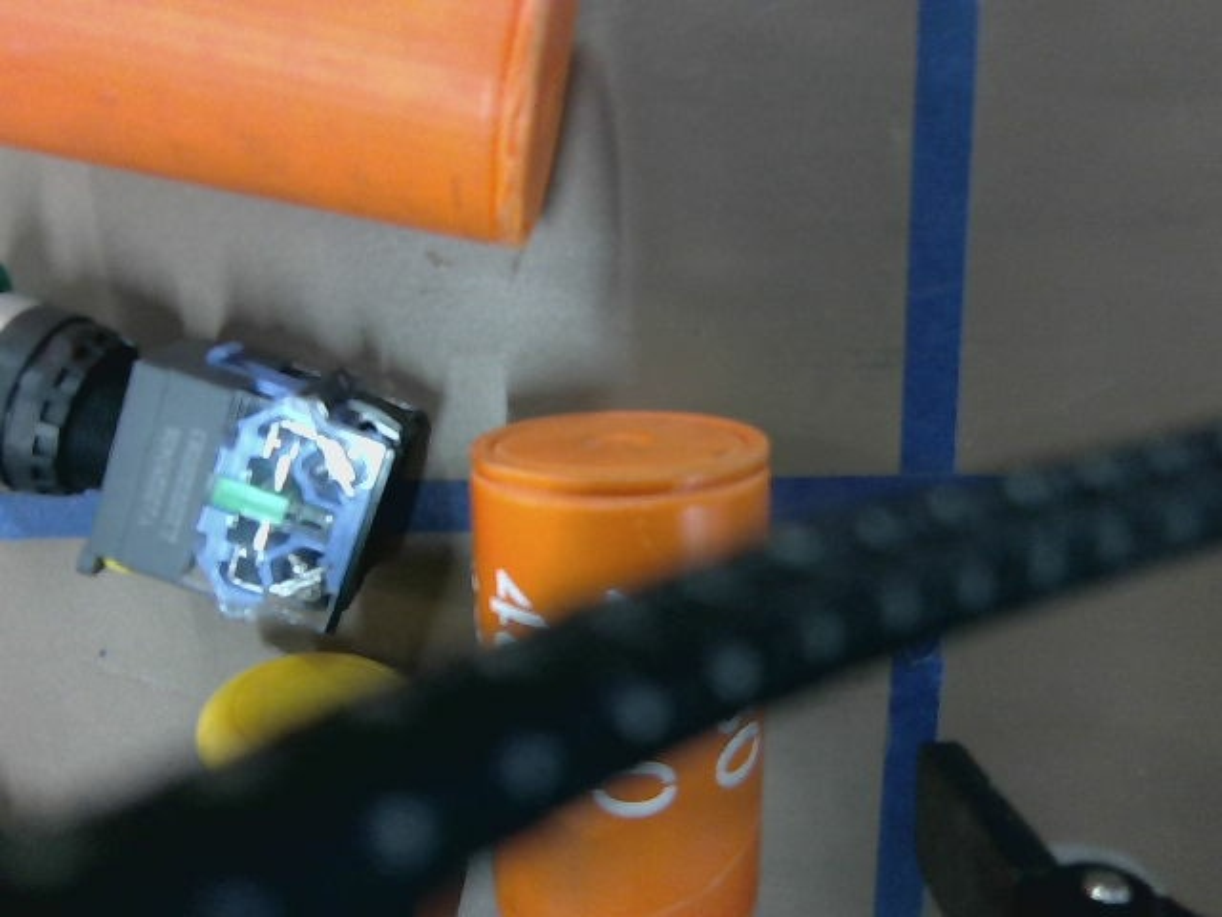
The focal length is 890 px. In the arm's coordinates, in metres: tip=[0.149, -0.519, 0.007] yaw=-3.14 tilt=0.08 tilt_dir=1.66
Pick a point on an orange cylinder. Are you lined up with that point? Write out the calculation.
Orange cylinder: pixel (592, 505)
Where the gripper would land: (684, 779)
Gap right in the image ≈ -0.014 m
Gap up in the image ≈ 0.060 m
Image right, in the arm's axes = (cos(yaw), sin(yaw)) = (cos(-3.14), sin(-3.14)) = (-1.000, -0.002)
Image up, in the arm's axes = (-sin(yaw), cos(yaw)) = (0.002, -1.000)
Move = gap right · image right + gap up · image up = -0.014 · (-1.000, -0.002) + 0.060 · (0.002, -1.000) = (0.014, -0.060) m
Goal = tip + move = (0.149, -0.519) + (0.014, -0.060) = (0.163, -0.579) m
Distance to move = √(0.014² + (-0.060)²) = 0.062 m
Lined up (within 0.02 m)? 0.062 ≥ 0.02, so no
